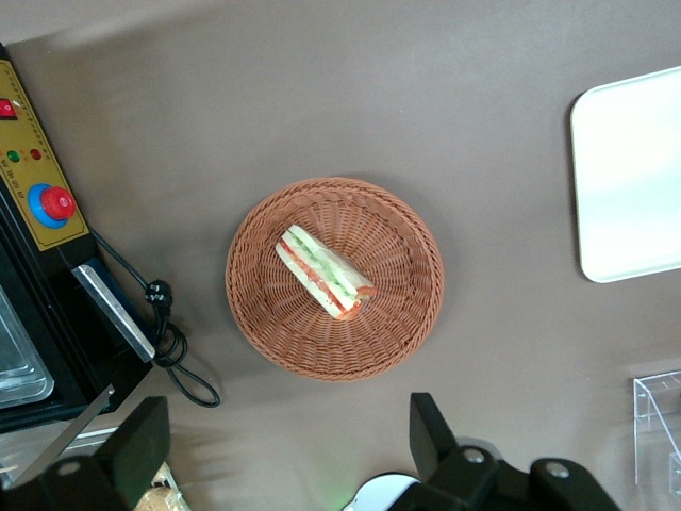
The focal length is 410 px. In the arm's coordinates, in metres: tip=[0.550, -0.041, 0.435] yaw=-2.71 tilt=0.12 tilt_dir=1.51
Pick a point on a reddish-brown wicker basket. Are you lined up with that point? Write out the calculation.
Reddish-brown wicker basket: pixel (353, 215)
Where the gripper would land: (350, 216)
Gap right in the image ≈ 0.004 m
Gap up in the image ≈ 0.000 m
Image right, in the arm's axes = (cos(yaw), sin(yaw)) = (cos(-2.71), sin(-2.71)) = (-0.908, -0.418)
Image up, in the arm's axes = (-sin(yaw), cos(yaw)) = (0.418, -0.908)
Move = gap right × image right + gap up × image up = 0.004 × (-0.908, -0.418) + 0.000 × (0.418, -0.908) = (-0.004, -0.002) m
Goal = tip + move = (0.550, -0.041) + (-0.004, -0.002) = (0.546, -0.043) m
Distance to move = √((-0.004)² + (-0.002)²) = 0.004 m
Lined up (within 0.02 m)? 0.004 < 0.02, so yes
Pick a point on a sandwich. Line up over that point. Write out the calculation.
Sandwich: pixel (342, 290)
Where the gripper would land: (350, 216)
Gap right in the image ≈ -0.007 m
Gap up in the image ≈ -0.073 m
Image right, in the arm's axes = (cos(yaw), sin(yaw)) = (cos(-2.71), sin(-2.71)) = (-0.908, -0.418)
Image up, in the arm's axes = (-sin(yaw), cos(yaw)) = (0.418, -0.908)
Move = gap right × image right + gap up × image up = -0.007 × (-0.908, -0.418) + (-0.073) × (0.418, -0.908) = (-0.024, 0.069) m
Goal = tip + move = (0.550, -0.041) + (-0.024, 0.069) = (0.526, 0.028) m
Distance to move = √((-0.024)² + 0.069²) = 0.073 m
Lined up to begin with (within 0.02 m)? 0.073 ≥ 0.02, so no
